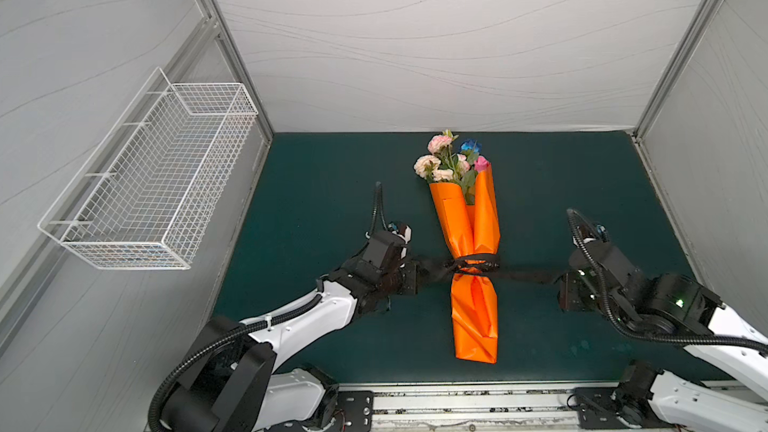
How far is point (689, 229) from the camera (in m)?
1.067
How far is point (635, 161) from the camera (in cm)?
119.9
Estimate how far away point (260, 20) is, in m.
0.973
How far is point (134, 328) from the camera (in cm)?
70.9
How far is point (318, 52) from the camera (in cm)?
103.9
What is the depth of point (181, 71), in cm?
80.6
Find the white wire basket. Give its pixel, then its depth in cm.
(148, 195), 69.6 cm
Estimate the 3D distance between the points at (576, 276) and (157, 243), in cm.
59.2
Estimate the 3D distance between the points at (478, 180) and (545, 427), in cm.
51.9
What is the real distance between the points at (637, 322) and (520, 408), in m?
0.388
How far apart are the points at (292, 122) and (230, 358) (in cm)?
87.5
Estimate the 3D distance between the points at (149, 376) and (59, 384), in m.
0.183
